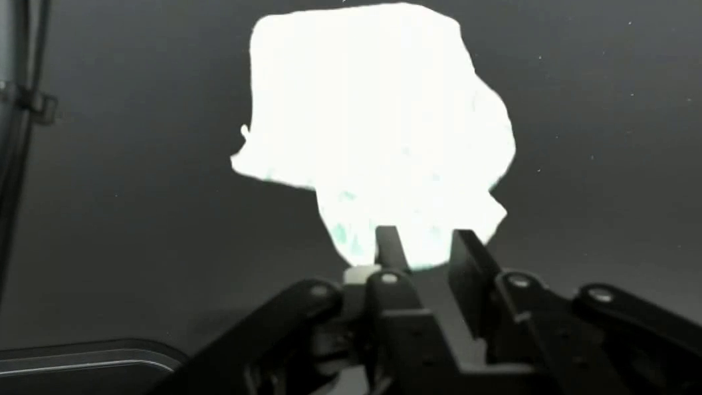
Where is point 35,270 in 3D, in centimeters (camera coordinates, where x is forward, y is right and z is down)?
(42.7, -28.1, 6.5)

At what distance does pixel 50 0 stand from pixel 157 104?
9.7 centimetres

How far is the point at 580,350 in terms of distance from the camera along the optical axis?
0.094 metres

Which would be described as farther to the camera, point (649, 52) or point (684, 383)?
point (649, 52)

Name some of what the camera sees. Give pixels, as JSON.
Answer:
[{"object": "cloth", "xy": [370, 102]}]

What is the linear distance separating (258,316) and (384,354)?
3.0 cm

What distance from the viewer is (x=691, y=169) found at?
1.427 ft

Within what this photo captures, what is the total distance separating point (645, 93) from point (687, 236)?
0.507 feet

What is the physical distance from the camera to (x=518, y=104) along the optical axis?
1.311ft

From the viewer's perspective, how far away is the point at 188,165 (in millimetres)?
399

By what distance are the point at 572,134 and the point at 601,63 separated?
0.059 metres

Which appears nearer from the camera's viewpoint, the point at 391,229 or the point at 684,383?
the point at 684,383

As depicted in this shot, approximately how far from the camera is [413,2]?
1.187ft

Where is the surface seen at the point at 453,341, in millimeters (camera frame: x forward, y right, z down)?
(492, 103, 145)

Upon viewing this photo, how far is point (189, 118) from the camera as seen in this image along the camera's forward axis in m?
0.383

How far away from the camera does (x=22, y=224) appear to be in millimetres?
409

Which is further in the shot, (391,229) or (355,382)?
(355,382)

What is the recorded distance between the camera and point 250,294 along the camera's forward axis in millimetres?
453
